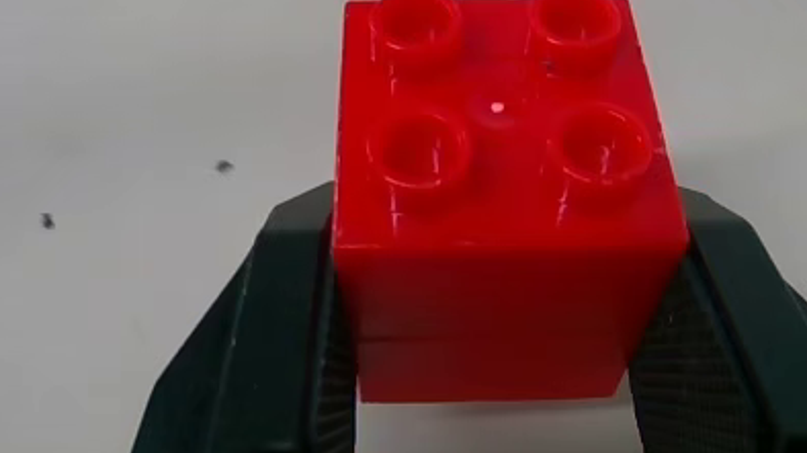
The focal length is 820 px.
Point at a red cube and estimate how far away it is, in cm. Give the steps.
Position in the image: (513, 236)
Opposite edges: (336, 195), (676, 191)
Span in pixels = sqrt((676 - 336)**2 + (195 - 191)**2) = 340 px
True span ~ 3.1 cm
Distance from the camera = focal length * true span / span in pixels = 820 * 3.1 / 340 = 7.5 cm
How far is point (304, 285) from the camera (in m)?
0.068
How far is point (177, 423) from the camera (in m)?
0.062
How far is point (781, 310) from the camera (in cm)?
6.6
